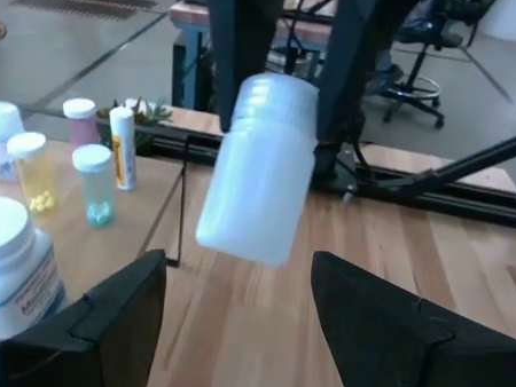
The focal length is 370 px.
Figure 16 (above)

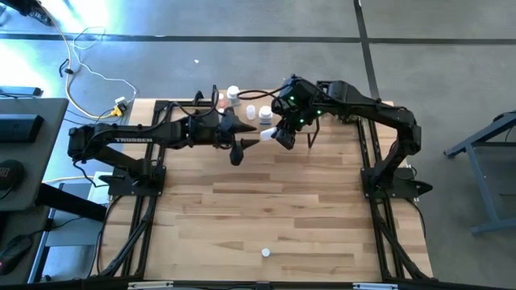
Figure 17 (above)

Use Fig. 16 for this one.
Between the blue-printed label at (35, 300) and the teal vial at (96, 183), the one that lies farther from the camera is the teal vial.
